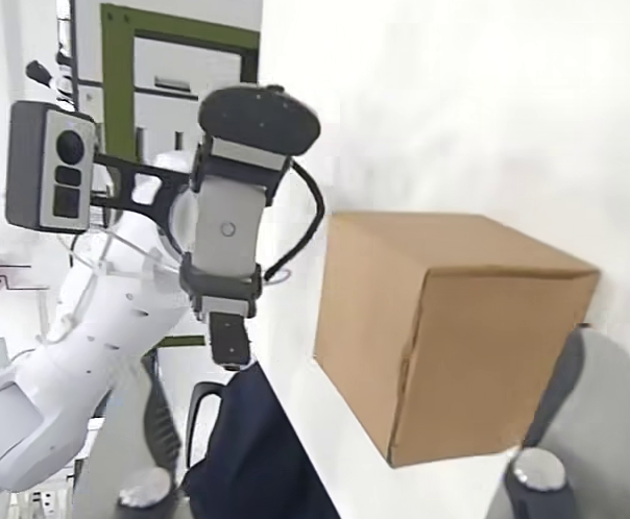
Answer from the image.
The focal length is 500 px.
[INFO] camera proximity the carton @ column 446, row 324 vs the spot at pixel column 325, row 120: The carton @ column 446, row 324
[INFO] estimated depth of the spot at pixel column 280, row 302: 56.8 cm
[INFO] the spot at pixel column 574, row 28 observed depth: 19.9 cm
[INFO] camera-to-spot at pixel column 17, row 463 distance: 45.5 cm
[INFO] camera distance the spot at pixel column 334, row 35 minus the spot at pixel column 499, row 340: 23.9 cm
[INFO] the spot at pixel column 295, row 356 depth from viewpoint: 52.5 cm
